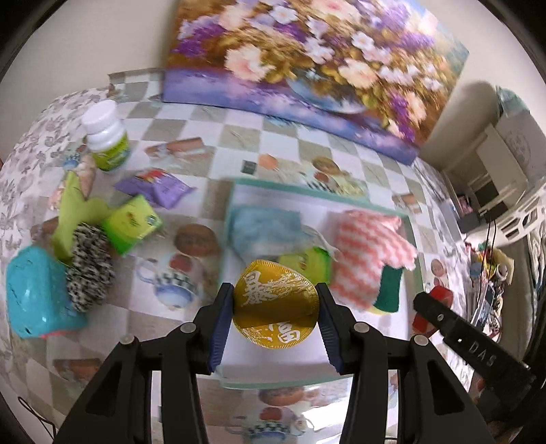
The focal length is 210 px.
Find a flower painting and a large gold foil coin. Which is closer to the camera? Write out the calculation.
Flower painting: at (307, 68), depth ≈ 28.2 cm
Large gold foil coin: at (275, 304), depth ≈ 10.0 cm
Compare the depths: 10.0 < 28.2
Answer: large gold foil coin
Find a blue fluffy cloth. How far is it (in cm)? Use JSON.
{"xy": [263, 229], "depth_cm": 21.7}
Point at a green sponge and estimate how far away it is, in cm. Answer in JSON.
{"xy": [389, 290], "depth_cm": 23.2}
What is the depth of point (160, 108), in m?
0.304
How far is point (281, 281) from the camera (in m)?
0.103
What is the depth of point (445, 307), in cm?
11.3
